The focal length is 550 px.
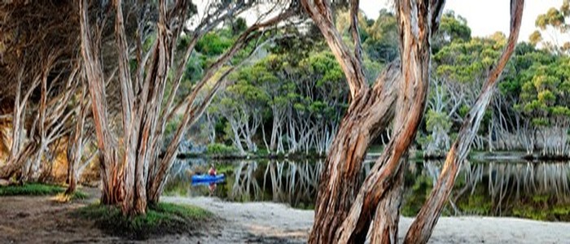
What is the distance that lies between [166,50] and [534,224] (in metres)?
9.61

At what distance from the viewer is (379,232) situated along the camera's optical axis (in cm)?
529

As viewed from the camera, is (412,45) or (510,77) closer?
(412,45)

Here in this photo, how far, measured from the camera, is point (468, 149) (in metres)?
5.65

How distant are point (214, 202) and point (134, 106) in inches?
306

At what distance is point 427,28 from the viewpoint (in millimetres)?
5199

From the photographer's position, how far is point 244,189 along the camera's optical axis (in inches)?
958

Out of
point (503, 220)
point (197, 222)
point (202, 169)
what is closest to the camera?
point (197, 222)

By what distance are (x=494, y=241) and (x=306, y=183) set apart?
55.3ft

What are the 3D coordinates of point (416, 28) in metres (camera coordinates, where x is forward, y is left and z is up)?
(5.20, -1.23, 0.87)

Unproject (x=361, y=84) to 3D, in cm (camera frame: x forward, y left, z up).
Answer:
(611, -84, 41)

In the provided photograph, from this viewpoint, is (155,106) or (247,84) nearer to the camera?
(155,106)

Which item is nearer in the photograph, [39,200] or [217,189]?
[39,200]

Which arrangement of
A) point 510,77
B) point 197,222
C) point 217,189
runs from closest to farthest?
point 197,222, point 217,189, point 510,77

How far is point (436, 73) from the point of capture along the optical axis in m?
41.6

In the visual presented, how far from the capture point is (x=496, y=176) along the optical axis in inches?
1182

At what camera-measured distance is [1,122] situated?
80.3ft

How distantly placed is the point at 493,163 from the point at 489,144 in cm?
587

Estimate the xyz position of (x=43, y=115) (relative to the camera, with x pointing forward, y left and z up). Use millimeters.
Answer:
(17141, 7457, 214)

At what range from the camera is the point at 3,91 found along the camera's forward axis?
66.4ft

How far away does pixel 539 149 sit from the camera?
50.3 meters

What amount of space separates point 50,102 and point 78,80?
9.44 feet

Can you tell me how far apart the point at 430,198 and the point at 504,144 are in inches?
1918
